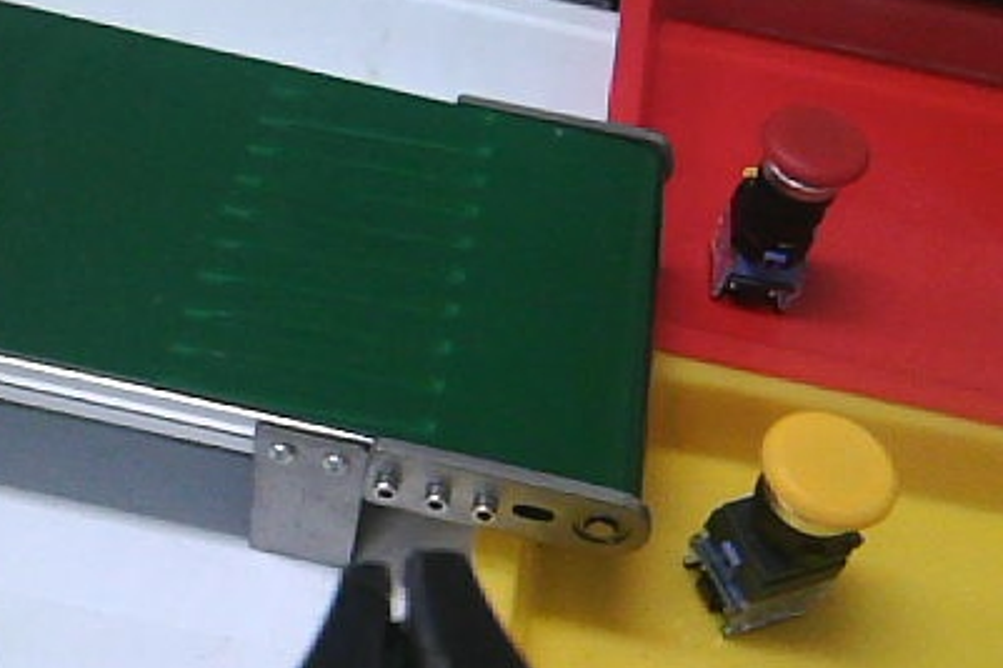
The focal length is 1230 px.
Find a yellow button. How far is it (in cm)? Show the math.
Pixel: (824, 466)
Edge pixels: (764, 474), (894, 474)
Size in pixels = 894 - 764 = 130 px
Physical size ~ 3.6 cm
Depth = focal length * physical size / size in pixels = 1230 * 3.6 / 130 = 34.1 cm
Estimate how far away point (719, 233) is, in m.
0.482
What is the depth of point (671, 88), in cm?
56.2
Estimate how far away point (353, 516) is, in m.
0.370
